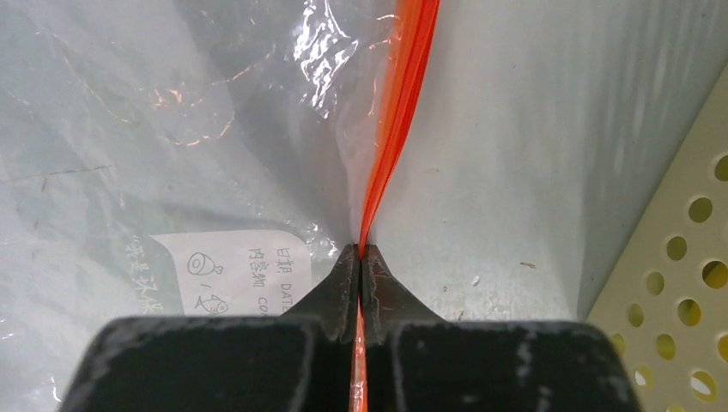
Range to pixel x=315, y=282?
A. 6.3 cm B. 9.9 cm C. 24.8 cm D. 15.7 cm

D

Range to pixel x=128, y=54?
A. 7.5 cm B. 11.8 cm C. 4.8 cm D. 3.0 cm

B

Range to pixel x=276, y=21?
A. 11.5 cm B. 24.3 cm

A

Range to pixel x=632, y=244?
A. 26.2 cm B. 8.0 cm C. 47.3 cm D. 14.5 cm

D

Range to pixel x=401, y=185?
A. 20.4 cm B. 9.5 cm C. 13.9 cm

C

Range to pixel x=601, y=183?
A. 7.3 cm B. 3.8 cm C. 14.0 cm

C

